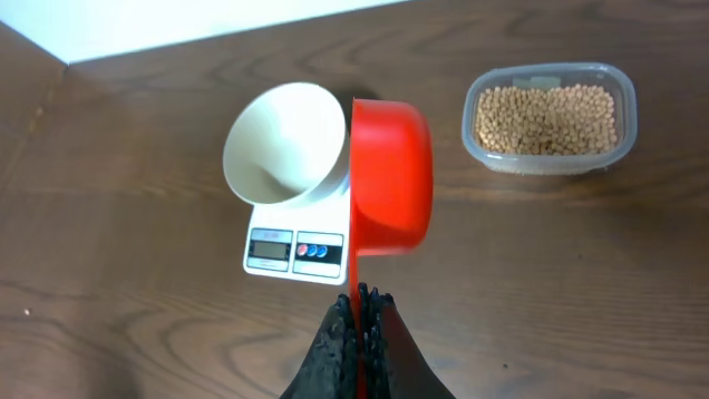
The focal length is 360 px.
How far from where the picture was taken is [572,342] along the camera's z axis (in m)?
0.359

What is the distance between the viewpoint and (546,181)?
0.419 m

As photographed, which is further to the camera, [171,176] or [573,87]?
[171,176]

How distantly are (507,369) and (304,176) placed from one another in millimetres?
328

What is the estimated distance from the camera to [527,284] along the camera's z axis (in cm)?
39.0

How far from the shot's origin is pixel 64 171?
0.749 meters

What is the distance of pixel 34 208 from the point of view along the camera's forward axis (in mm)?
739

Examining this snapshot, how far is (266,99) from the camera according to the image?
479 millimetres

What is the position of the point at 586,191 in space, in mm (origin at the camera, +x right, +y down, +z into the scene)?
(259, -9, 402)

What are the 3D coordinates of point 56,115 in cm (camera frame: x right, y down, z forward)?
(-70.7, -20.0, 84.1)

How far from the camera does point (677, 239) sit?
36.0cm

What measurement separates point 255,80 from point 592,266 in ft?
1.891

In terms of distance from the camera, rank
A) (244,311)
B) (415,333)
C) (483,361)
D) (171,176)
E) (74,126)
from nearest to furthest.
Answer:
(483,361)
(415,333)
(244,311)
(171,176)
(74,126)

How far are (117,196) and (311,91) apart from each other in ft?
1.497

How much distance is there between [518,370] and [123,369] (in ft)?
1.770

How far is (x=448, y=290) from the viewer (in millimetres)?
415

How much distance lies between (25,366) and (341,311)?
78.7 centimetres

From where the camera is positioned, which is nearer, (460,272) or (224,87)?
(460,272)

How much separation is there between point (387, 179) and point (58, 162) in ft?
3.072

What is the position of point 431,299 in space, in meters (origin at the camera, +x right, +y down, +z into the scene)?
(0.089, 0.115, 0.418)

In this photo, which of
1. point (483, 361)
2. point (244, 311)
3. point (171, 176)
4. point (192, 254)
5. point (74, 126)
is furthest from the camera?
point (74, 126)

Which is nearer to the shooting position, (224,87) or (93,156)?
(224,87)

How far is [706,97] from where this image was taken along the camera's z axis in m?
0.395
